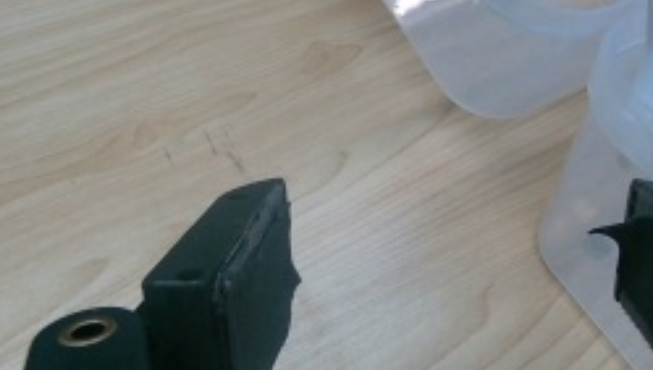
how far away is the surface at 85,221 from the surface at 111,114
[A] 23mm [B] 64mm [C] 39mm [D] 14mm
[B]

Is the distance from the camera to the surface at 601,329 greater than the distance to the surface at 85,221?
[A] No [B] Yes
[A]

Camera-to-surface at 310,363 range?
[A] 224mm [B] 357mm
[A]

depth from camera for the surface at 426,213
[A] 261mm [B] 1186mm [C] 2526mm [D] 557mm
[A]

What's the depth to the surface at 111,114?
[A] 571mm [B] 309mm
[B]

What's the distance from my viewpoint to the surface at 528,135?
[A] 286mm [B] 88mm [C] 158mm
[A]

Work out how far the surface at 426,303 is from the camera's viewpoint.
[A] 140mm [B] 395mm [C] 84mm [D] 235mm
[D]

